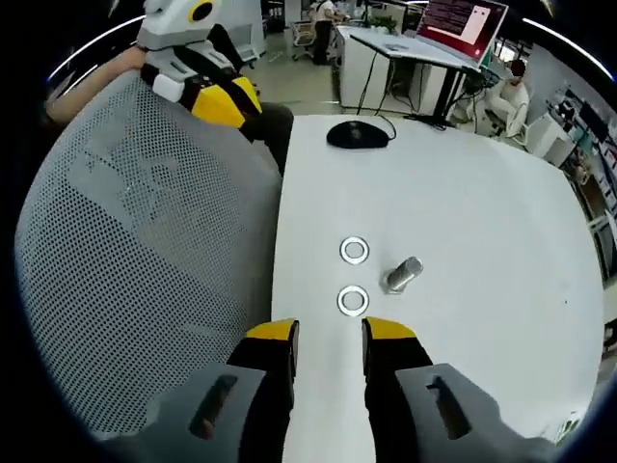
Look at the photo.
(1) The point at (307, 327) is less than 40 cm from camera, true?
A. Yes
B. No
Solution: A
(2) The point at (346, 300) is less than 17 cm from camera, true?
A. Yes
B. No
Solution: B
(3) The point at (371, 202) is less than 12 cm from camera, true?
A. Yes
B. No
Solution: B
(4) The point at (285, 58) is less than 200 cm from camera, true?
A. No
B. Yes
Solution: A
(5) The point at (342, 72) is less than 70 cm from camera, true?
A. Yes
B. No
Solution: B
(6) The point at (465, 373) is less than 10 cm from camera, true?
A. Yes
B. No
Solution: B
